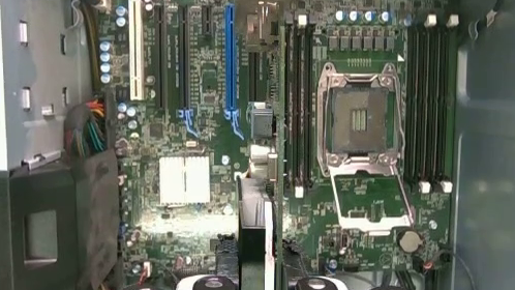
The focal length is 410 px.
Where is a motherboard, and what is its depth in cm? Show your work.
Location: (353, 84)
Endpoints: (116, 120), (453, 97)
Apparent size = √((453 - 116)² + (120 - 97)²) = 338 px
Real size ≈ 30.7 cm
Distance from the camera = focal length · real size / apparent size = 410 · 30.7 / 338 = 37.2 cm
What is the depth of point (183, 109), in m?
0.358
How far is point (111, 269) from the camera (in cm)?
33.5
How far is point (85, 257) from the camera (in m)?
0.271
